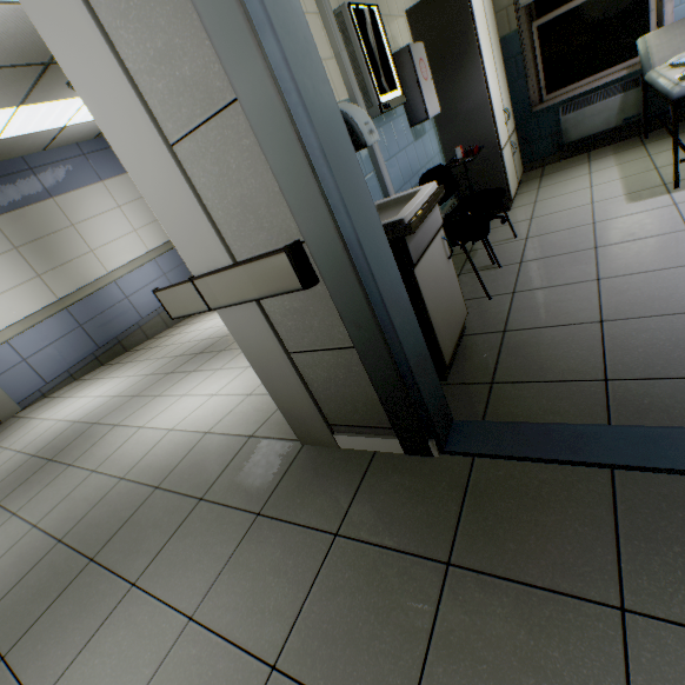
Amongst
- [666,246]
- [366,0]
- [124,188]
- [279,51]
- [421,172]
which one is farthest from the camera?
[124,188]

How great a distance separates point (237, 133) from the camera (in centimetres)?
127

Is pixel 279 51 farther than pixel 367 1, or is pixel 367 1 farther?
pixel 367 1

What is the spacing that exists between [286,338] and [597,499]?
137 centimetres

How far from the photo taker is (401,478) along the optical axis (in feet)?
5.76

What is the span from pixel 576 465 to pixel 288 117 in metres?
1.61

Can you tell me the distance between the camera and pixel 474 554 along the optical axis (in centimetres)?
135

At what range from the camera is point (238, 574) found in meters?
1.67

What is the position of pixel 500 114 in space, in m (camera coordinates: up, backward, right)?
(2.41, -4.06, 1.67)

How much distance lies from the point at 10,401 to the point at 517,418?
713 cm

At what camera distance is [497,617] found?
1166 millimetres

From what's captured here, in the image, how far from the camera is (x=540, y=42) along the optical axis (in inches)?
181

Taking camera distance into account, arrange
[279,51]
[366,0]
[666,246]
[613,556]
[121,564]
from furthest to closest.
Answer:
[366,0] → [666,246] → [121,564] → [613,556] → [279,51]

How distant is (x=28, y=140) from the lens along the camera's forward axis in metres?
5.64

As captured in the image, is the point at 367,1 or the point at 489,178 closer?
the point at 367,1

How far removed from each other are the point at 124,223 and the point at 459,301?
7.40 meters

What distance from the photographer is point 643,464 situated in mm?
1354

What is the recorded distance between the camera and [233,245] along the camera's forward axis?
158cm

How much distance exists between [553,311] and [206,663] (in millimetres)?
2496

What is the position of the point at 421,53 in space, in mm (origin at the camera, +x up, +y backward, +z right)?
(2570, -3405, 703)

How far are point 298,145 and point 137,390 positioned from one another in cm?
432

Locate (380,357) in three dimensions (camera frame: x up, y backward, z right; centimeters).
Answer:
(-6, -155, 16)

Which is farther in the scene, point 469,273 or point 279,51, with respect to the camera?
point 469,273
